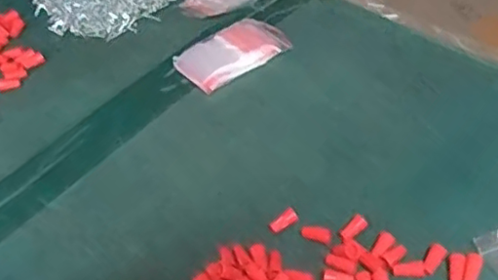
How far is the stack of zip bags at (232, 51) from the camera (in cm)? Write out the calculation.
Edge pixels: (186, 78), (277, 28)
Actual size ≈ 10.9 cm
Size in pixels = √((277 − 186)² + (78 − 28)²) = 104 px
Focal length ≈ 610 px
Distance = focal length × actual size ÷ size in pixels = 610 × 10.9 ÷ 104 = 63.9 cm
